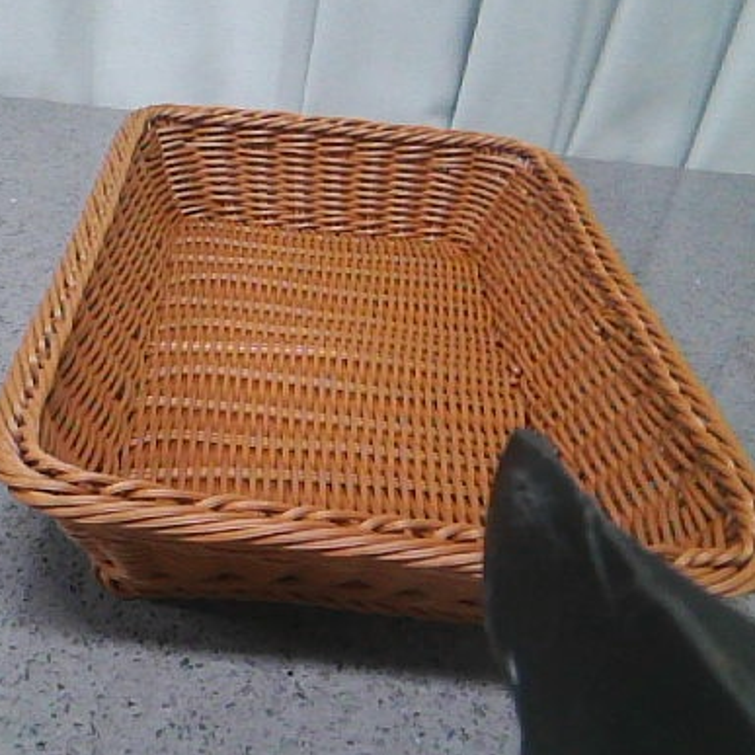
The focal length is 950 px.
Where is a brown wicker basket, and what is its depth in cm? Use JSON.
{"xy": [303, 322], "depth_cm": 46.4}
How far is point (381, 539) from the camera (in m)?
0.265
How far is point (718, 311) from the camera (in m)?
0.543
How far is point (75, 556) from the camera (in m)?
0.335
